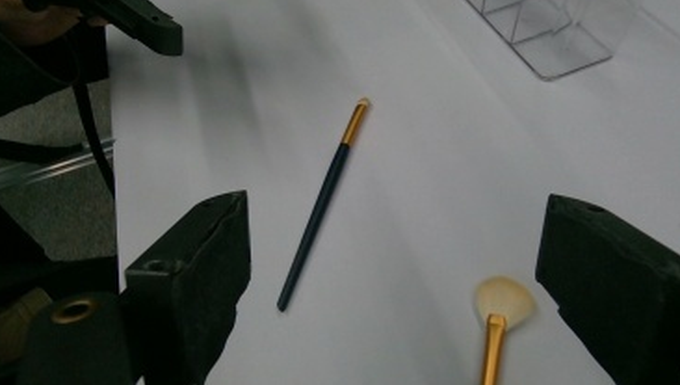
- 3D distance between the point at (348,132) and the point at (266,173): 5.9 cm
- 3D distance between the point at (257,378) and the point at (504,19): 28.3 cm
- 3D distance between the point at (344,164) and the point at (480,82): 11.4 cm
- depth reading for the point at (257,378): 20.0 cm
